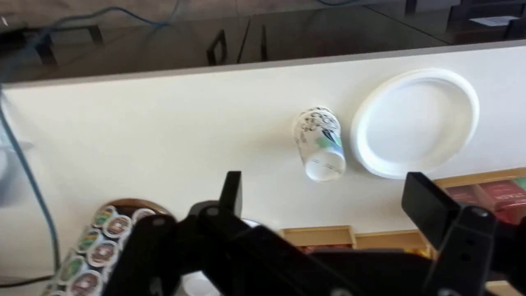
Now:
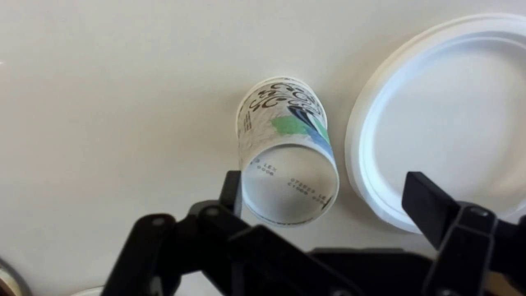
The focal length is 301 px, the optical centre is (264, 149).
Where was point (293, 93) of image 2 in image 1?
[322, 119]
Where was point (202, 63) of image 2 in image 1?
[273, 103]
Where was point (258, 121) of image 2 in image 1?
[309, 138]
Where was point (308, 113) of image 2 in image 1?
[331, 132]
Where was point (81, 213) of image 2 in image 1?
[208, 181]
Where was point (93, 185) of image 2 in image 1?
[215, 166]
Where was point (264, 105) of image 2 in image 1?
[310, 129]
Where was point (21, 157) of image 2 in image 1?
[179, 154]
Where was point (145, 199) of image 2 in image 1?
[242, 171]
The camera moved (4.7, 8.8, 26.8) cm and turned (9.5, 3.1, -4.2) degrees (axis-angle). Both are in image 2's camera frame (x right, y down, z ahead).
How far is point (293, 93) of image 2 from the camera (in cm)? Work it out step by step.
In image 1: (322, 119)
Lens distortion: small
Without the rotation = (322, 119) rotated by (-9.5, -3.1, 4.2) degrees = (305, 173)
Disparity in y = 173 − 93 = 80 px
Pixels from centre = 173 − 149 = 24 px
Depth = (focal length × move down − pixels from centre × move ahead) / disparity = (301 × 8.8 − 24 × 26.8) / 80 = (2648.8 − 643.2) / 80 = 2005.6 / 80 = 25.1 cm
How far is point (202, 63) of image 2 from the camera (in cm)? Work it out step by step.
In image 1: (273, 103)
Lens distortion: small
Without the rotation = (273, 103) rotated by (-9.5, -3.1, 4.2) degrees = (258, 153)
Disparity in y = 153 − 63 = 90 px
Pixels from centre = 153 − 149 = 4 px
Depth = (focal length × move down − pixels from centre × move ahead) / disparity = (301 × 8.8 − 4 × 26.8) / 90 = (2648.8 − 107.2) / 90 = 2541.6 / 90 = 28.2 cm
